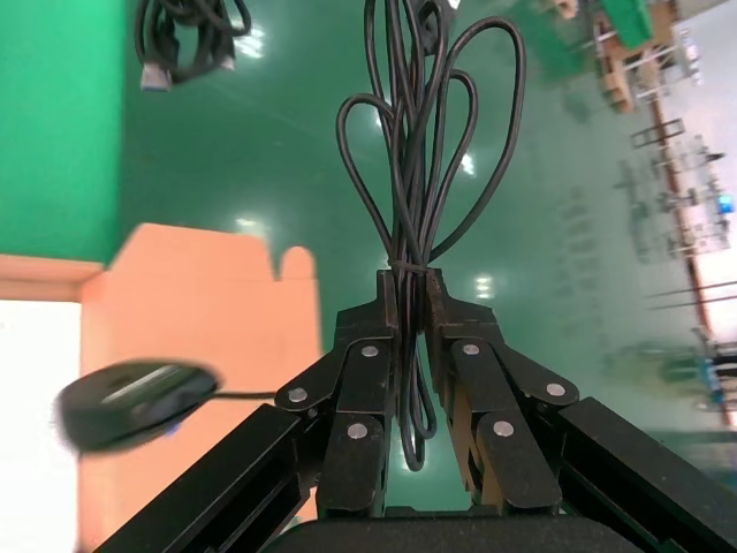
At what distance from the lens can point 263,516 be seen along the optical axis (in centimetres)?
8.7

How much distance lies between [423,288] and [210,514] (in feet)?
0.297

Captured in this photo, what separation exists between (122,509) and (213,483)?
47.9 centimetres

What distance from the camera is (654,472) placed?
0.078m

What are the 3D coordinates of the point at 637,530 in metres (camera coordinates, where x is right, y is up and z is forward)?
(0.044, -0.042, 0.081)

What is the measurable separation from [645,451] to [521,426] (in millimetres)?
20

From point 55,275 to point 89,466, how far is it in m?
0.178

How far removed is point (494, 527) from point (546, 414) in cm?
3.8

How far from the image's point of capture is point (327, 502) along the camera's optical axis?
0.243 feet

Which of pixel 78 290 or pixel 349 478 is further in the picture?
pixel 78 290

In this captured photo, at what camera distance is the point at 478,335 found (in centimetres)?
12.2

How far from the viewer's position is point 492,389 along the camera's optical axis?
3.92 inches

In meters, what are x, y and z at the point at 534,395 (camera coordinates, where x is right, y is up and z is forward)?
(0.033, -0.024, 0.099)

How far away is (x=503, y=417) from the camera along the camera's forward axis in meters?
0.091

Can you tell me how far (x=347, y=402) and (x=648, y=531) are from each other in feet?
0.180

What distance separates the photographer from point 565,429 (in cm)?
9.3

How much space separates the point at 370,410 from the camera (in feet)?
0.311

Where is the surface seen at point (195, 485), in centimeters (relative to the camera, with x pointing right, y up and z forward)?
(-2.7, -3.3, 7.8)

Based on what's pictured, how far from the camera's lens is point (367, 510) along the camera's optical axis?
0.242 feet
